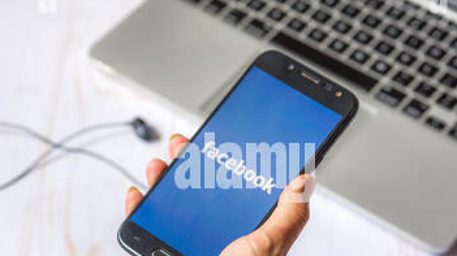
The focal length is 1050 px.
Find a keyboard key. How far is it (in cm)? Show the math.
Position in the image: (326, 61)
Endpoints: (275, 37), (374, 85)
Size in pixels = √((374 − 275)² + (85 − 37)²) = 110 px
True size ≈ 8.7 cm
Depth = focal length × true size ÷ size in pixels = 1050 × 8.7 ÷ 110 = 83.0 cm
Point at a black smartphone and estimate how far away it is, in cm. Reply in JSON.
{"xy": [236, 168], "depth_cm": 71.3}
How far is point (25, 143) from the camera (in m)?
0.83
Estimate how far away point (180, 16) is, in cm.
86.1
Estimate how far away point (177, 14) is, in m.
0.86
